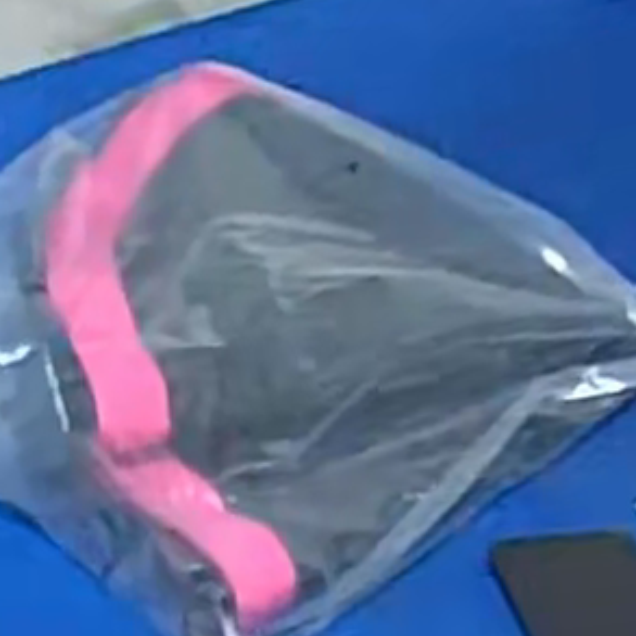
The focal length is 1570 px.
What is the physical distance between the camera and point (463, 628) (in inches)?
28.99

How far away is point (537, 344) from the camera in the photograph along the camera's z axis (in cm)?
87.0

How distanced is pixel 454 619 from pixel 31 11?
5.620 ft

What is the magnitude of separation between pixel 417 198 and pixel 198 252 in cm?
17.0

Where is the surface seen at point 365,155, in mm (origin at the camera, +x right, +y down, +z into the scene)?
(29, -100, 999)

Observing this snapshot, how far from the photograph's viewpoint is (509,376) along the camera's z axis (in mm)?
855

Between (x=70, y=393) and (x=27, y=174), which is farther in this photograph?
(x=27, y=174)

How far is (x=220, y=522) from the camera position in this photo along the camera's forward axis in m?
0.744

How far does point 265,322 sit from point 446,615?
0.188 meters

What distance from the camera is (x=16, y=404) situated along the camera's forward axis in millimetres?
837

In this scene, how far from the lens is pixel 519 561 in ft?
2.874

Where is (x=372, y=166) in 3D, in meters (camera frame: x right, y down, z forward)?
(0.033, -0.093, 0.990)

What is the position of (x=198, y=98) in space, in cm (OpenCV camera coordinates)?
(-8.0, -14.5, 106.6)

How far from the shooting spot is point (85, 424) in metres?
0.754

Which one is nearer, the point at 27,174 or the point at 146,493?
the point at 146,493

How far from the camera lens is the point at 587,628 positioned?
0.843 m

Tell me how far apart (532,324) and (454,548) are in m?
0.163

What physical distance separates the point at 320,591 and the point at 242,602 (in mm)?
43

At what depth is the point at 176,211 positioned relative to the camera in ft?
3.006
